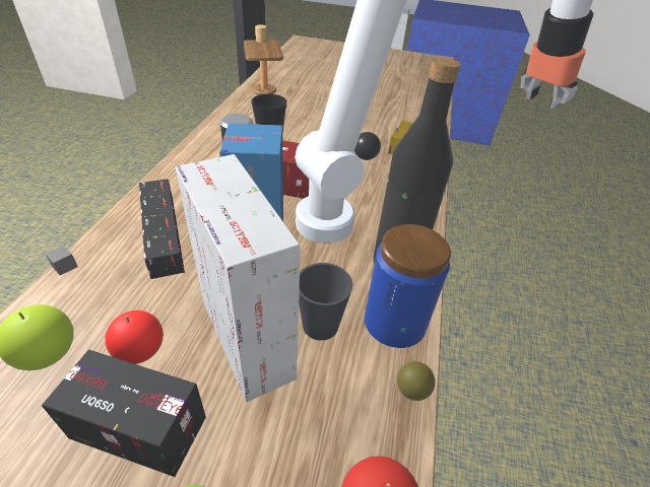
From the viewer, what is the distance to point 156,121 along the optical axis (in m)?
2.333

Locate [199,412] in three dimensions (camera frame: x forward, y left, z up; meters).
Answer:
(0.431, 0.129, -0.174)

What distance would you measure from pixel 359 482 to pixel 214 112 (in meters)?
0.868

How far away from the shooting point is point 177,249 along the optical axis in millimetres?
586

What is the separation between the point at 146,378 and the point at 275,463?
0.505ft

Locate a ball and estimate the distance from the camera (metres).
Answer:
(368, 146), 0.830 metres

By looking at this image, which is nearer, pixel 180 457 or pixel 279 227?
pixel 279 227

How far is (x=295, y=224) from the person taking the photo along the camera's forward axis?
0.703m

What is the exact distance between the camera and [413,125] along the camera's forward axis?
1.638 ft

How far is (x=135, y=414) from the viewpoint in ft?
1.244

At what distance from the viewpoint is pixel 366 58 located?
0.515 metres

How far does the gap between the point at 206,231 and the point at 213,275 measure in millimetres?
57

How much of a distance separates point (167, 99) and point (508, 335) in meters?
2.272

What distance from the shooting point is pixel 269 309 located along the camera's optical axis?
38.3 centimetres

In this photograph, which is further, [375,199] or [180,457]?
[375,199]

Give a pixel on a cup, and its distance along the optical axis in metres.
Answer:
[323, 290], 0.545 metres

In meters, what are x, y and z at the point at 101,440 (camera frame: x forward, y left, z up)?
(0.400, 0.214, -0.188)

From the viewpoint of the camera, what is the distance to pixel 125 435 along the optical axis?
14.45 inches

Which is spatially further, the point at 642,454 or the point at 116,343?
the point at 642,454
